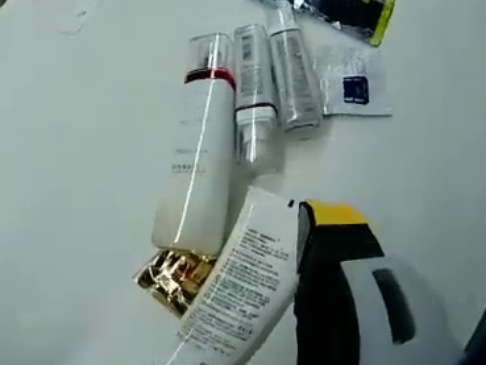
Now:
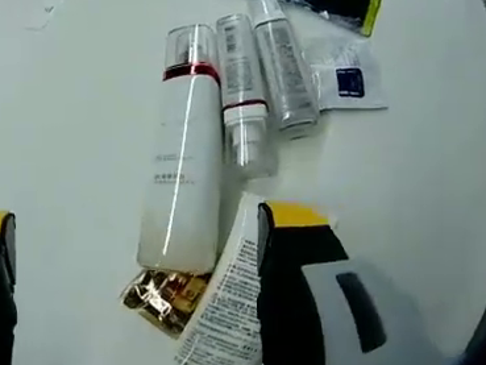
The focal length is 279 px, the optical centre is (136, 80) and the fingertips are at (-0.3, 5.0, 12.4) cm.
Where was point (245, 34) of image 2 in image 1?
[261, 43]
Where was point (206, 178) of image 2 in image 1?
[218, 171]
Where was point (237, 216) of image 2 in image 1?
[243, 208]
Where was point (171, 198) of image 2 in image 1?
[187, 187]
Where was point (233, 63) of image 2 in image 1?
[248, 70]
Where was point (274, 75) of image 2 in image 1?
[284, 81]
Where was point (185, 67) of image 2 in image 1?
[205, 72]
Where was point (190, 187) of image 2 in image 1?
[204, 178]
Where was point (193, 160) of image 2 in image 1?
[208, 154]
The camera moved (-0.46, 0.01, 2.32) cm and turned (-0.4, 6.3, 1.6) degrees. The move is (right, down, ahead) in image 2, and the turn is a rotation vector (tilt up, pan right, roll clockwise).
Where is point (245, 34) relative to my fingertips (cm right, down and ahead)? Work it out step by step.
In image 1: (261, 43)
Lens distortion: too large to triangulate
Depth ≈ 18.6 cm
Right of the camera ≈ 7.8 cm
Down from the camera ≈ -3.2 cm
From the fingertips = (right, down, depth) − fingertips = (7.8, -3.2, 18.6) − (-0.3, 5.0, 12.4) = (8.1, -8.2, 6.2) cm
If I closed now, would that point be between the fingertips? no
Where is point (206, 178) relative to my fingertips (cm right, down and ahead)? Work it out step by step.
In image 1: (218, 171)
Lens distortion: too large to triangulate
Depth ≈ 13.8 cm
Right of the camera ≈ 3.7 cm
Down from the camera ≈ 5.2 cm
From the fingertips = (right, down, depth) − fingertips = (3.7, 5.2, 13.8) − (-0.3, 5.0, 12.4) = (4.0, 0.2, 1.4) cm
If I closed now, would that point be between the fingertips? maybe
